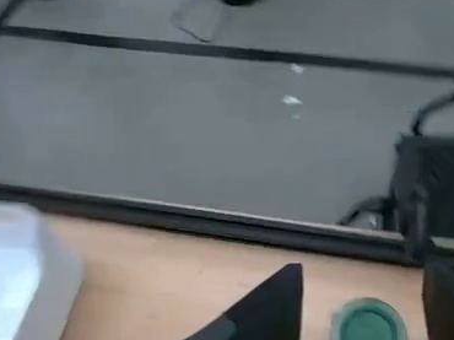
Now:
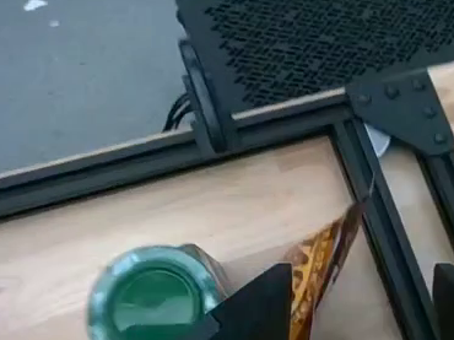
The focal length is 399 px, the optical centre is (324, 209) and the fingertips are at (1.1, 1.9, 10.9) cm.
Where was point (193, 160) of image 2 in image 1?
[397, 258]
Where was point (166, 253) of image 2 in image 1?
[384, 306]
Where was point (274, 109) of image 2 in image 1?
out of view
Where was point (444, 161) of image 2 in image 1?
out of view
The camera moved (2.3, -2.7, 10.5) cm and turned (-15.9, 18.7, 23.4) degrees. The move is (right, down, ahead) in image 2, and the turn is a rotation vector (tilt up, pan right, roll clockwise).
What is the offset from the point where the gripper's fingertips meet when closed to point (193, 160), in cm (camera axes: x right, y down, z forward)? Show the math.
Same point in image 1: (397, 258)
Lens distortion: small
Without the rotation = (397, 258) rotated by (15.9, -18.7, -23.4) degrees = (259, 142)
Shift in x = 259 − 193 = 66 px
Pixels from centre = 259 − 324 = -65 px
Depth = (focal length × move right − pixels from centre × move ahead) ÷ shift = (399 × 2.3 − (-65) × 10.5) ÷ 66 = (917.7 − (-682.5)) ÷ 66 = 1600.2 ÷ 66 = 24.2 cm
Right of the camera = (x − centre x) × depth ÷ focal length = (193 − 324) × 24.2 ÷ 399 = -7.9 cm
Down from the camera = (y − centre y) × depth ÷ focal length = (160 − 209) × 24.2 ÷ 399 = -3.0 cm
From the fingertips = (right, down, depth) − fingertips = (-7.9, -3.0, 24.2) − (1.1, 1.9, 10.9) = (-9.0, -4.9, 13.3) cm
Between the fingers? no
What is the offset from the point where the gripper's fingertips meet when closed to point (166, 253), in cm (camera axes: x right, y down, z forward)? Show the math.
Same point in image 1: (384, 306)
Lens distortion: small
Without the rotation = (384, 306) rotated by (15.9, -18.7, -23.4) degrees = (266, 191)
Shift in x = 266 − 166 = 100 px
Pixels from centre = 266 − 324 = -58 px
Depth = (focal length × move right − pixels from centre × move ahead) ÷ shift = (399 × 2.3 − (-58) × 10.5) ÷ 100 = (917.7 − (-609)) ÷ 100 = 1526.7 ÷ 100 = 15.3 cm
Right of the camera = (x − centre x) × depth ÷ focal length = (166 − 324) × 15.3 ÷ 399 = -6.1 cm
Down from the camera = (y − centre y) × depth ÷ focal length = (253 − 209) × 15.3 ÷ 399 = 1.7 cm
From the fingertips = (right, down, depth) − fingertips = (-6.1, 1.7, 15.3) − (1.1, 1.9, 10.9) = (-7.2, -0.2, 4.4) cm
Between the fingers? no
